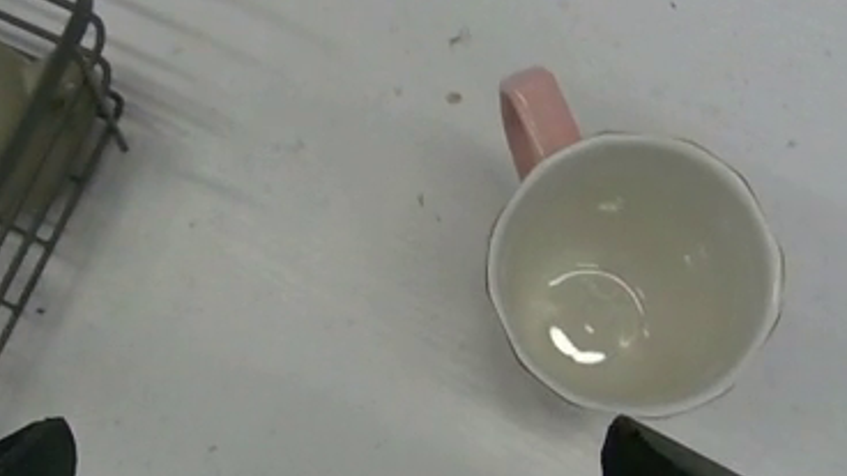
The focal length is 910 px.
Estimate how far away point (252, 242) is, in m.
0.39
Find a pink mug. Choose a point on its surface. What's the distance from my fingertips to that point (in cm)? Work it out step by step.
Where the fingertips would meet: at (332, 415), depth ≈ 14.9 cm
Pink mug: at (634, 277), depth ≈ 31.6 cm
Ahead = object depth - fingertip depth = 31.6 - 14.9 = 16.7 cm
Right of the fingertips ≈ 10.4 cm
Down from the fingertips ≈ -2.8 cm
Total distance = √(ahead² + right² + down²) = √(16.7² + 10.4² + (-2.8)²) = 19.9 cm
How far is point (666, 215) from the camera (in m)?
0.28
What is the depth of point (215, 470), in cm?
38.0
